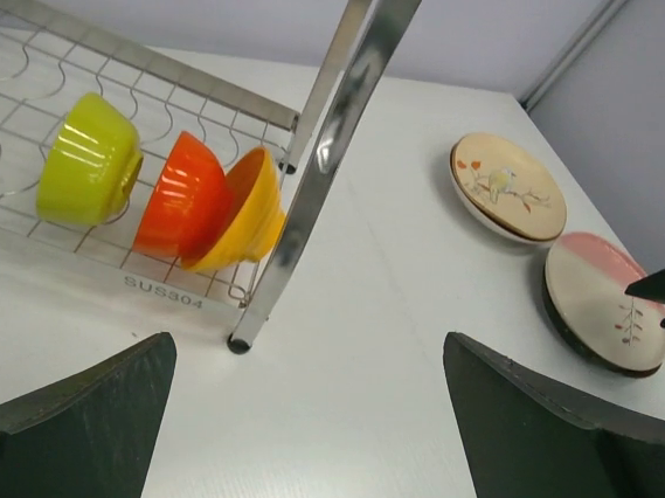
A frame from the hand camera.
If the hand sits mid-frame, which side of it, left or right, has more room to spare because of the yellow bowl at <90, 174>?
Right
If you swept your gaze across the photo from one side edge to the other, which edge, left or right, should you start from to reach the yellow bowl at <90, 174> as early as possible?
Left
